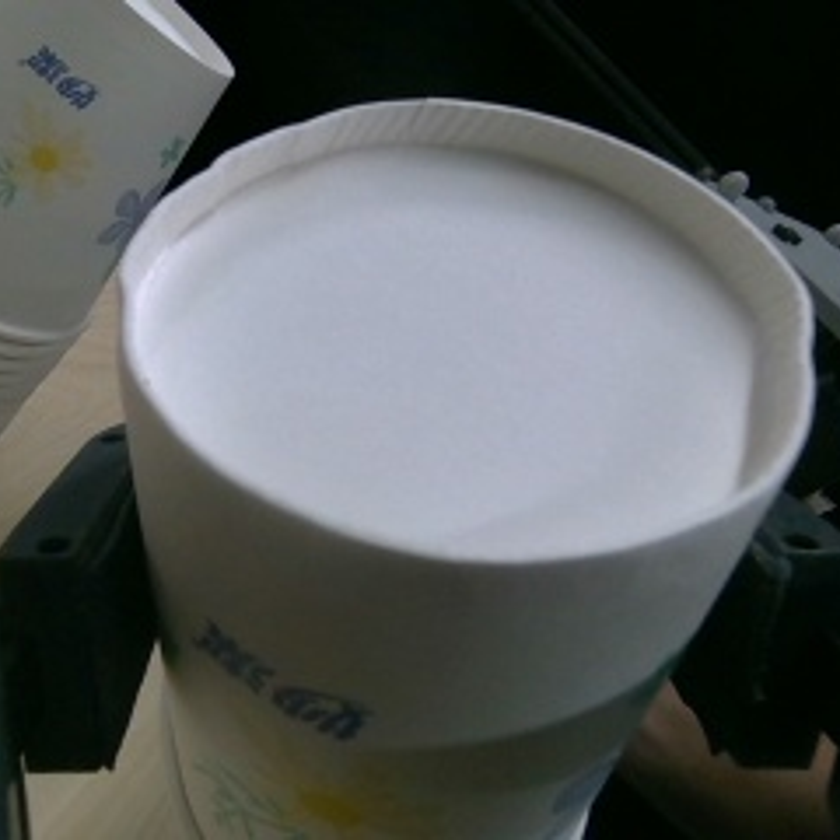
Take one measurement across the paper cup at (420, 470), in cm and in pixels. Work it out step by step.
Actual size ≈ 5.1 cm
Edge pixels: (134, 470), (785, 470)
Size in pixels = 785 − 134 = 651 px
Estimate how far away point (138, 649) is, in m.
0.083
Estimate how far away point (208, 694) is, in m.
0.072
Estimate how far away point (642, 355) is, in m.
0.066
